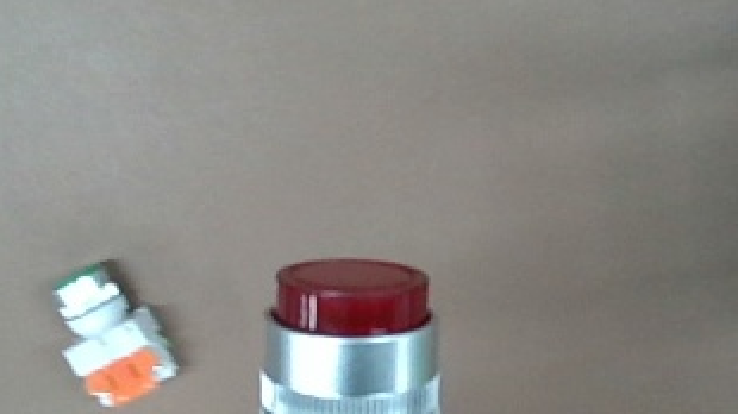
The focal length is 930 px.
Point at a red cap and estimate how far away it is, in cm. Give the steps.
Position in the image: (329, 298)
Edge pixels: (277, 298), (427, 298)
Span in the image = 427 - 277 = 150 px
Actual span ≈ 2.3 cm
Distance from the camera = focal length × actual span / span in the image = 930 × 2.3 / 150 = 14.3 cm
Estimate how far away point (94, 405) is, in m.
0.46
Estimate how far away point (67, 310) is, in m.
0.42
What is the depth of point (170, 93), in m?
0.42
